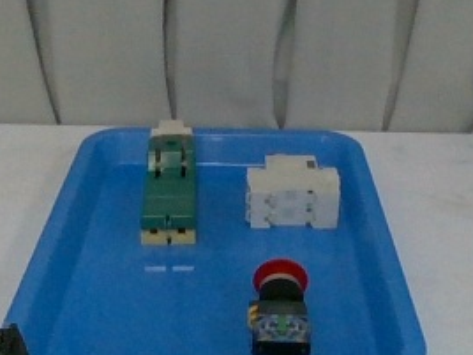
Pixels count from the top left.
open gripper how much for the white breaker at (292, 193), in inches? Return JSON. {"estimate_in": 3.0}
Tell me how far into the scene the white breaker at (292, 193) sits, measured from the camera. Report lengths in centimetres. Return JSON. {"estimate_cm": 57.7}
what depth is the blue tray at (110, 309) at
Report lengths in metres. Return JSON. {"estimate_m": 0.502}
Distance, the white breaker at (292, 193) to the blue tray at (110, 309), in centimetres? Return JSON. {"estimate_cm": 17.5}
